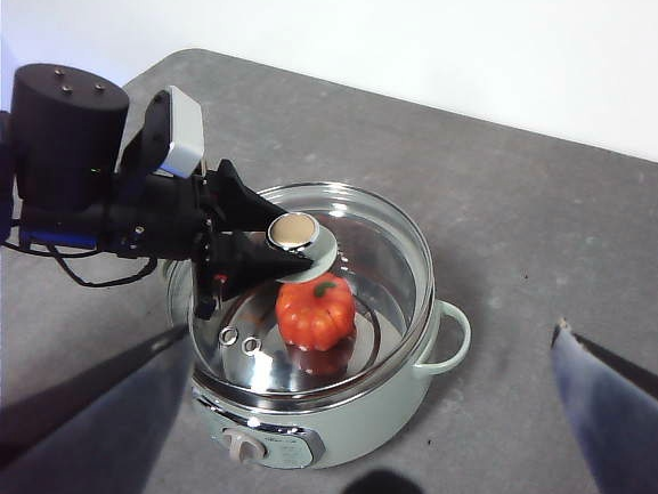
Operator: How far left/right must the TCP travel to sit in line with the lid @ (x=382, y=253), in cm? Answer in a sentence.
Robot: My estimate is 1.0 centimeters right.
Operator: Figure out the distance from the fingertips to the pot @ (x=332, y=424). Give it in cm. Answer in a sentence.
Robot: The fingertips are 30.0 centimeters from the pot @ (x=332, y=424).
Operator: At what distance from the camera does the orange pumpkin @ (x=316, y=310) appear, in cm? Answer in a sentence.
Robot: I'd estimate 48.2 centimeters.
Operator: How far is the lid @ (x=382, y=253) in front of your fingers, counting only the direction they point, in cm? Answer in a sentence.
Robot: It's 38.0 centimeters.
